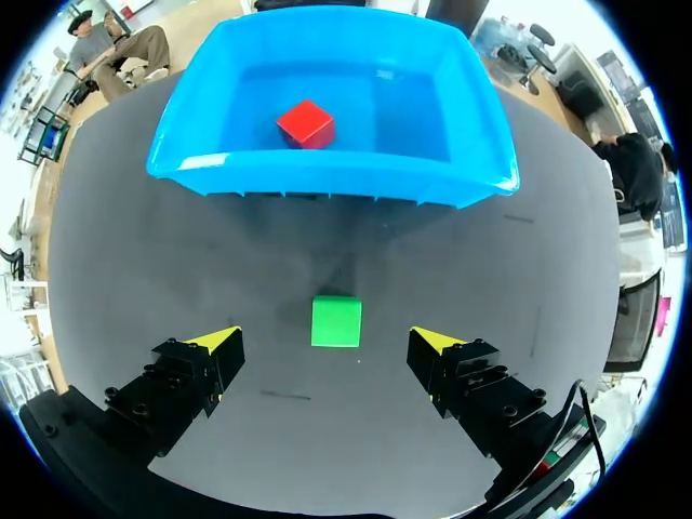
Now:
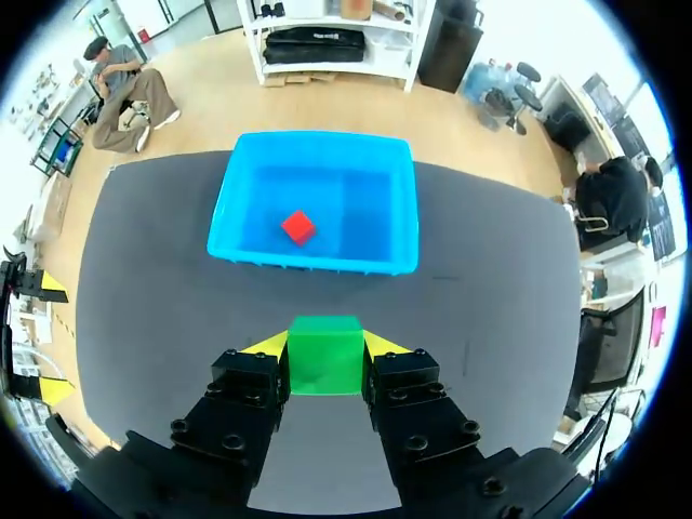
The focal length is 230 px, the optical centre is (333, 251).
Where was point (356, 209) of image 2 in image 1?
[393, 108]
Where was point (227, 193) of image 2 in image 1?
[190, 82]
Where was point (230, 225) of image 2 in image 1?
[194, 131]
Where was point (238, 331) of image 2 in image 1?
[211, 306]
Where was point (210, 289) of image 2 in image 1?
[169, 241]
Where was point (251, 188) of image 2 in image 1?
[232, 90]
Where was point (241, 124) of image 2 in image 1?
hidden
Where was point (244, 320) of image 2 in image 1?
[219, 287]
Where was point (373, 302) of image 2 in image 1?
[431, 247]
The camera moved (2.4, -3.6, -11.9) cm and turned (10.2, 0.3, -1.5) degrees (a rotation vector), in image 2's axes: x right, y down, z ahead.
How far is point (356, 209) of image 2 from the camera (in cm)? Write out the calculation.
Same point in image 1: (393, 108)
Lens distortion: too large to triangulate
Estimated depth ≈ 31.1 cm
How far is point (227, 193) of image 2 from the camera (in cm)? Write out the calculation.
Same point in image 1: (190, 82)
Lens distortion: too large to triangulate
Estimated depth ≈ 24.7 cm
